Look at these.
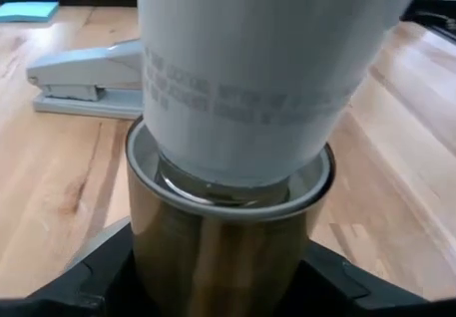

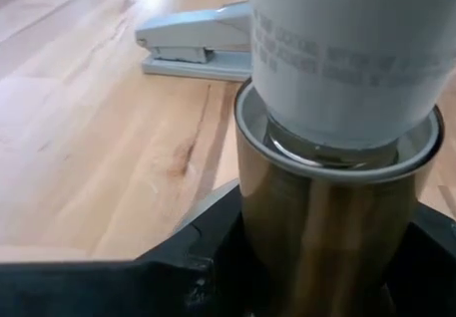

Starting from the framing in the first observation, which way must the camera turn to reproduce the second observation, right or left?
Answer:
left
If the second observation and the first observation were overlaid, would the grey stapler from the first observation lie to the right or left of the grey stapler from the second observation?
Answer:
left
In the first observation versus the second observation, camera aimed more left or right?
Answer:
right
